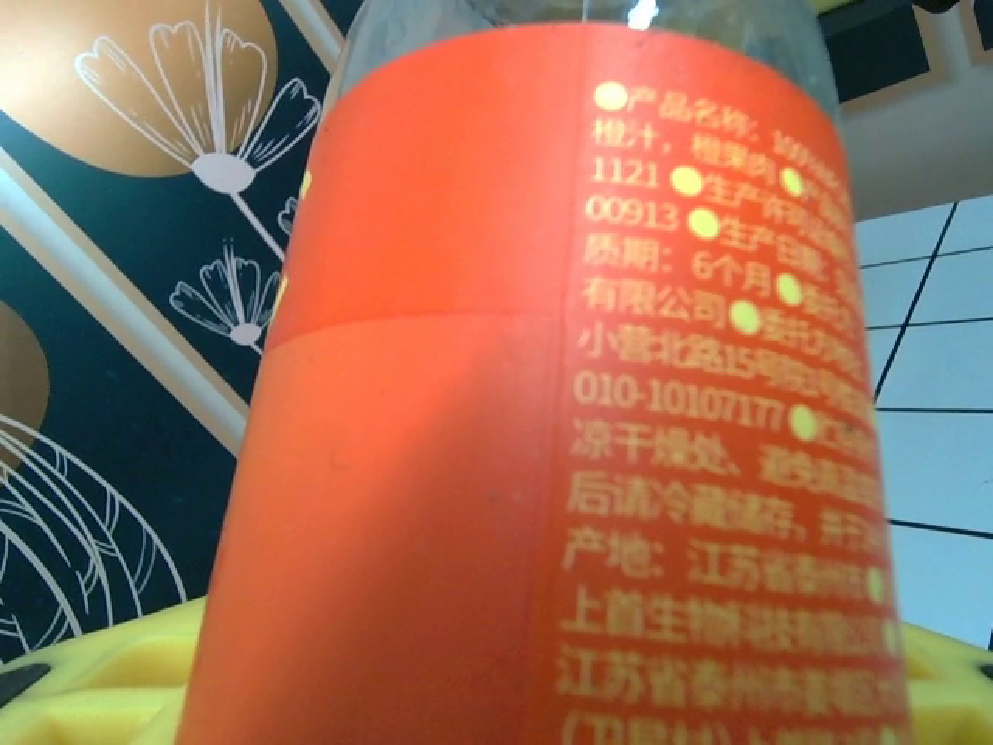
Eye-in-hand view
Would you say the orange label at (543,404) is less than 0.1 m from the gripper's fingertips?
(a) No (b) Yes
(b)
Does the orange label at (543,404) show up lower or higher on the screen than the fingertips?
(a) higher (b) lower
(a)
